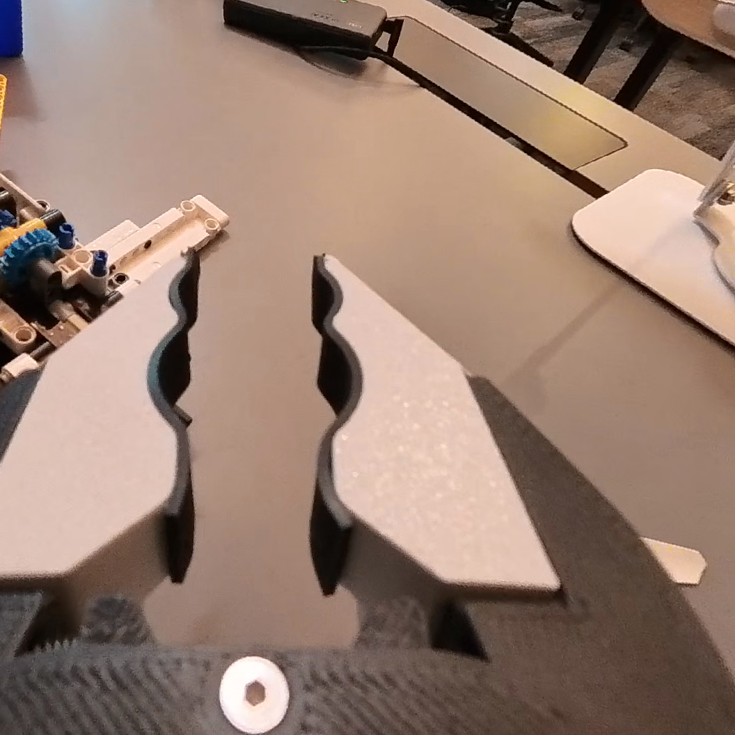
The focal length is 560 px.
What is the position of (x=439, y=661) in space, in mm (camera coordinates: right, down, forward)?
(5, 27, 58)

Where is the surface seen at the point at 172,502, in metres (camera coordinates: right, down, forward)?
(-0.026, 0.017, 0.070)

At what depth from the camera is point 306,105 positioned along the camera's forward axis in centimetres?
38.8

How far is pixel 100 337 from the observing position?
0.093m

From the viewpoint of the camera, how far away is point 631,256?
37.5 centimetres

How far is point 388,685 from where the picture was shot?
0.055 metres

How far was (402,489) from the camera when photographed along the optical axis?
0.078 m

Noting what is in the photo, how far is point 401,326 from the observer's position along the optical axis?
0.355 ft

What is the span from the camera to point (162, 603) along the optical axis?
0.171 metres

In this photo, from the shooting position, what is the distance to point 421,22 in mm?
561

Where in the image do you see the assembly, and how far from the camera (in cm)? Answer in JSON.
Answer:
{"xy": [10, 262], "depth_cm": 15.5}
